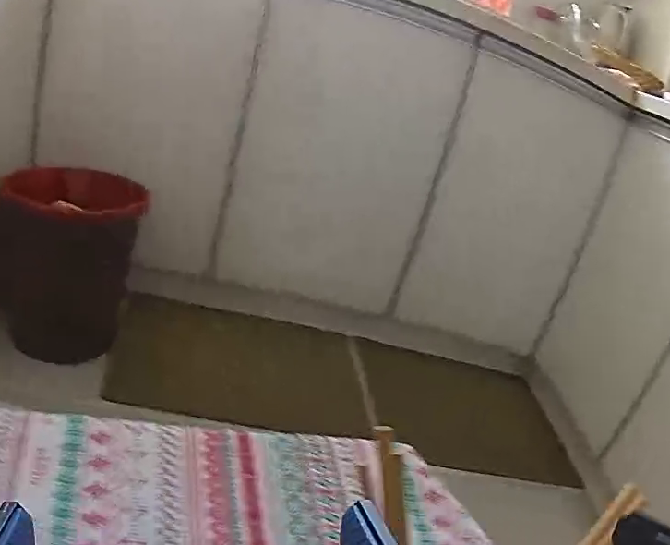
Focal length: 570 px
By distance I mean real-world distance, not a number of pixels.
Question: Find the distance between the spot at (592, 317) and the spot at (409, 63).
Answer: 65.1 centimeters.

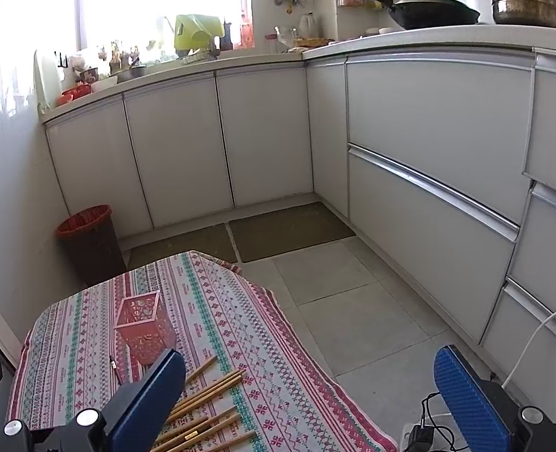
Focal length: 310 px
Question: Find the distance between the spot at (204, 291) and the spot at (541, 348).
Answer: 71.3 centimeters.

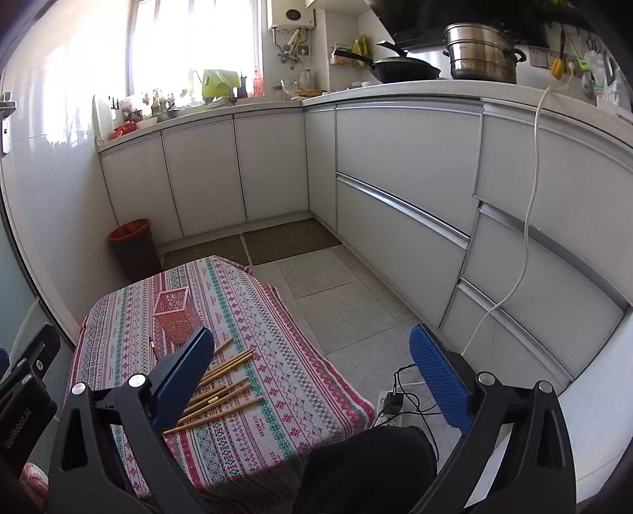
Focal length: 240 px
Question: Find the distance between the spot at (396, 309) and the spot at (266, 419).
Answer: 69.5 centimeters.

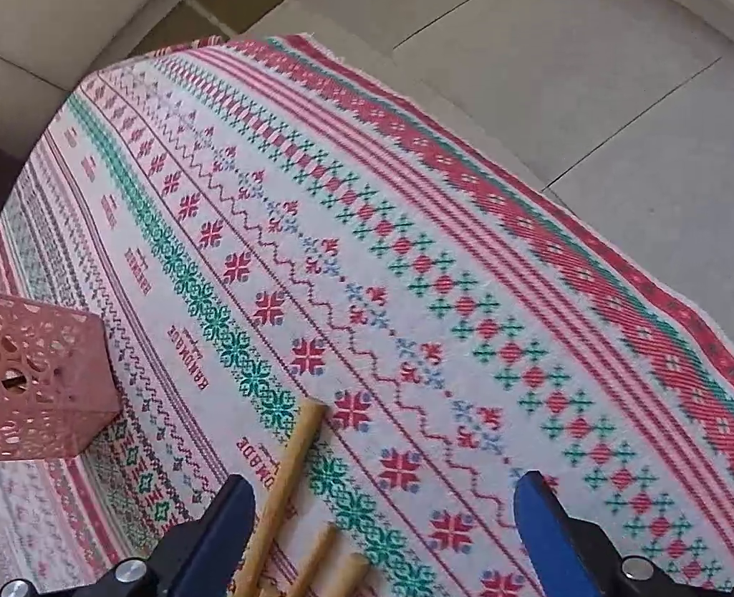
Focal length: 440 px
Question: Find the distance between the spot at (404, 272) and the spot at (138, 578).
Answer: 13.1 centimeters.

